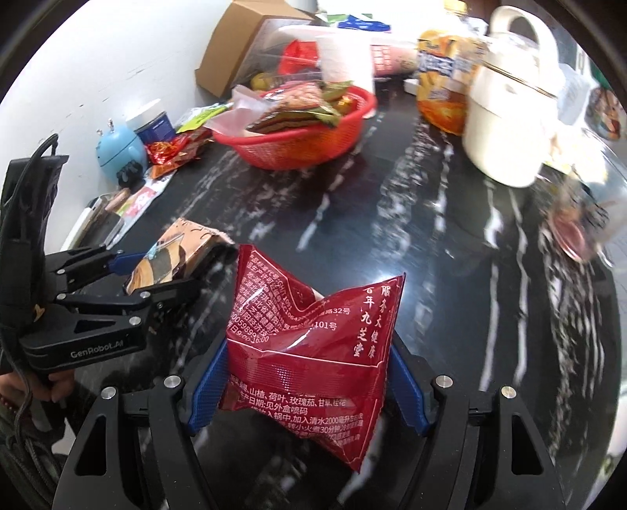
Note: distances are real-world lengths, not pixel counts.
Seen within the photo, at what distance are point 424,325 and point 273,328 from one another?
0.094 m

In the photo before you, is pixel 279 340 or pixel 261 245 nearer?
pixel 279 340

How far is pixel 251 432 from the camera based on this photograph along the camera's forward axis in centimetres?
11.6

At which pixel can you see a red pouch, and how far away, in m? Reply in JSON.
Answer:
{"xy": [310, 345], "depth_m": 0.092}

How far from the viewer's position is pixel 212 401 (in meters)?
0.075

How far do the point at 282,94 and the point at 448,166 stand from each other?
0.182 metres

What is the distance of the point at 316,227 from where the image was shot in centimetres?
19.0

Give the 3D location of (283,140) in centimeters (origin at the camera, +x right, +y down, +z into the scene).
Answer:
(-2.1, -10.2, 17.5)

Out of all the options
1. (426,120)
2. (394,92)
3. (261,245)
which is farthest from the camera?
(394,92)

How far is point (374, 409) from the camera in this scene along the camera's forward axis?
9.0 centimetres

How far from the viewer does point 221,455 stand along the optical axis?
0.108 metres

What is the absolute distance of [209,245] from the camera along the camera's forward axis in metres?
0.174

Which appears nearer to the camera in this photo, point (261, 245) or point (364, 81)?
point (261, 245)

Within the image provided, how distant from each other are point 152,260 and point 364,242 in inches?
6.69

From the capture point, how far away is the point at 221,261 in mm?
189

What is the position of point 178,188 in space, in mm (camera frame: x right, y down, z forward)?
(-169, -104, 270)

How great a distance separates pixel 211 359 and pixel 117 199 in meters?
0.354

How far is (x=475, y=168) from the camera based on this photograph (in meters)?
0.204
